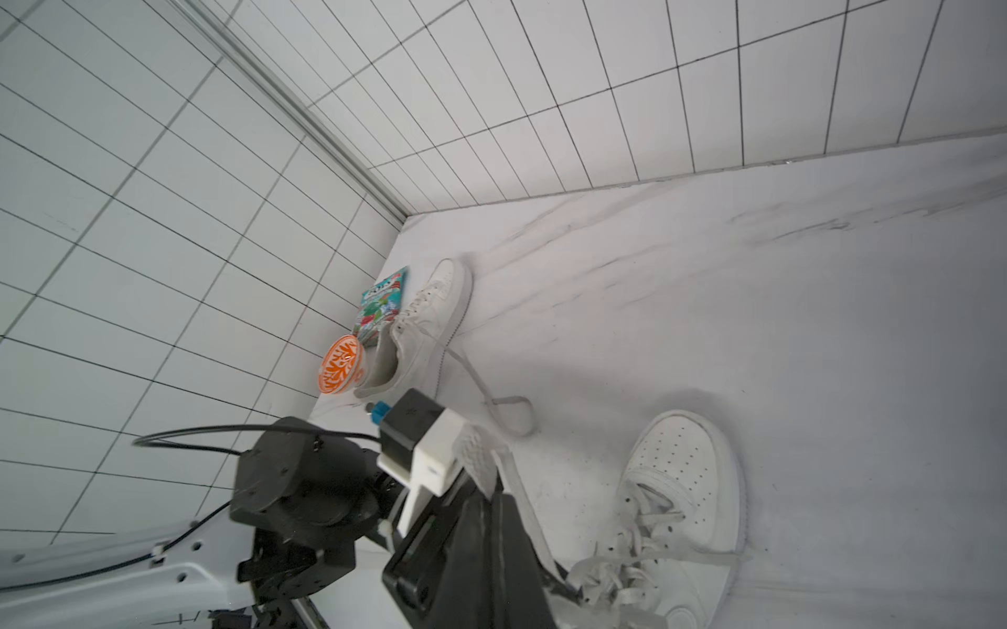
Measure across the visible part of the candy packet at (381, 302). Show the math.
True size ≈ 15.7 cm
Opposite edges: (369, 347), (388, 277)
Size in pixels = √((388 - 369)² + (347 - 277)²) = 73 px
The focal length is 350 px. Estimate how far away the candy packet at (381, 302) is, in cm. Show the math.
Depth = focal length × true size / size in pixels = 350 × 15.7 / 73 = 75.3 cm
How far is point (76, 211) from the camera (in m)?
0.522
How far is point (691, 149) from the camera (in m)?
0.475
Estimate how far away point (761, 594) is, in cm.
28.0
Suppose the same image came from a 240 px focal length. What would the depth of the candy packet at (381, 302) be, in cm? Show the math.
Depth = focal length × true size / size in pixels = 240 × 15.7 / 73 = 51.6 cm
